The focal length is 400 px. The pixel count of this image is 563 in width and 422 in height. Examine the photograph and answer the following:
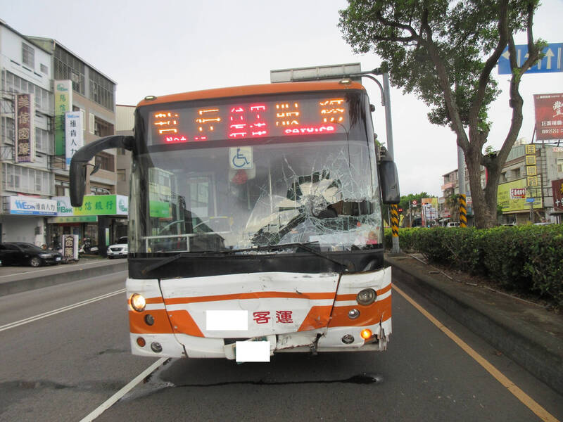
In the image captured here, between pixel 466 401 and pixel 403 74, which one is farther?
pixel 403 74

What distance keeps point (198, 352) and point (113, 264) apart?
18.5 metres

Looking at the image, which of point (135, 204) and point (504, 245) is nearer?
point (135, 204)

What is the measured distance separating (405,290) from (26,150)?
25069 mm

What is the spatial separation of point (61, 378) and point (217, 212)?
2.60m

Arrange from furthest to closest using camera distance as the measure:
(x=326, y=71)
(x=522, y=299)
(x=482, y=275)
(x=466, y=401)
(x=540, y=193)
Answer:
(x=540, y=193) → (x=326, y=71) → (x=482, y=275) → (x=522, y=299) → (x=466, y=401)

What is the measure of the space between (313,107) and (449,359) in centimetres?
320

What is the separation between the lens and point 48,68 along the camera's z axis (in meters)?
30.9

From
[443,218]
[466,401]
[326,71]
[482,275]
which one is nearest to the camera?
[466,401]

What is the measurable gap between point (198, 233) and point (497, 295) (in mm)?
5629

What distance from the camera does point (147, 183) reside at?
12.3 ft

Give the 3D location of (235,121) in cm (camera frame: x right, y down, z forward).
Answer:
(-44, -85, 377)

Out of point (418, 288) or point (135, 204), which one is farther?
point (418, 288)

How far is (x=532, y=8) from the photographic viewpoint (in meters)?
9.25

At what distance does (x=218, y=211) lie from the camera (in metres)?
3.62

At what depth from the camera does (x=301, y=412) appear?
3258 millimetres

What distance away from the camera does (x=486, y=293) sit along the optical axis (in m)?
6.98

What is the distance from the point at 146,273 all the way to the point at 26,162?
2672 centimetres

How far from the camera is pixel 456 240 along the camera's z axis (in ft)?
30.8

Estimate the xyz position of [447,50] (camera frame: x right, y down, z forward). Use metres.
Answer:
(4.72, -4.56, 11.29)

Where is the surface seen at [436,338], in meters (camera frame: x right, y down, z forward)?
(2.09, 1.72, 5.32)

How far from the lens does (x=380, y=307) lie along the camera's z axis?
3469 mm

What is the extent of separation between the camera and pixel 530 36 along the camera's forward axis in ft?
30.6
